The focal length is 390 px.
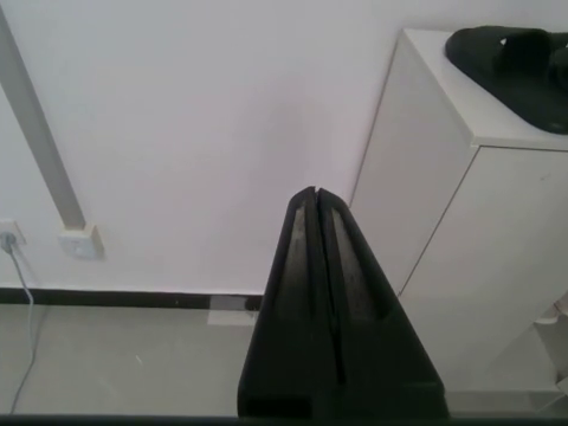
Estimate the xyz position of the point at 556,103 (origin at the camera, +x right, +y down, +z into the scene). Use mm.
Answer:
(267, -107, 378)

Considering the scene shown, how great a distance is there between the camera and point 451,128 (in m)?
0.388

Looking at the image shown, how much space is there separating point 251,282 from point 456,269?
59.2 centimetres

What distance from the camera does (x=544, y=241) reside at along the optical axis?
1.439ft

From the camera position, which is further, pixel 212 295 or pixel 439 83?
pixel 212 295

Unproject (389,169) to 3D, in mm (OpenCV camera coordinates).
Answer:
(154, -63, 565)

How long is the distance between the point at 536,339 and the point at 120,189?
0.997m

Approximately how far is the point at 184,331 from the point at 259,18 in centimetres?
76.5

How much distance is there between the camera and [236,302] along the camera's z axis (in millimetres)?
1025

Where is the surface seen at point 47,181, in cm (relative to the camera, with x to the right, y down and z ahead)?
(-42.2, -5.6, 69.2)

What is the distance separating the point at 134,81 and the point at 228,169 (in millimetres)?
214

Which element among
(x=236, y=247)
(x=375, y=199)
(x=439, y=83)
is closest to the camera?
(x=439, y=83)

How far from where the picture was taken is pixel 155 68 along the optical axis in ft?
1.890

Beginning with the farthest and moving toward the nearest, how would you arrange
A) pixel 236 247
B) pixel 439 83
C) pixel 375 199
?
1. pixel 236 247
2. pixel 375 199
3. pixel 439 83

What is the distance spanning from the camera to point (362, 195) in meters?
0.696

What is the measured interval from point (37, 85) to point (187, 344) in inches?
26.05

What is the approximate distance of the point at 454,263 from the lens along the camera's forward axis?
457 mm

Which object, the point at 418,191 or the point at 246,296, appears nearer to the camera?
the point at 418,191

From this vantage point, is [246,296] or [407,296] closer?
[407,296]

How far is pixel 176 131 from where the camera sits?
654 mm

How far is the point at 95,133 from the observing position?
65.0 cm

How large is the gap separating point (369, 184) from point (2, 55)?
22.80 inches

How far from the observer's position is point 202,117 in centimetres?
63.5
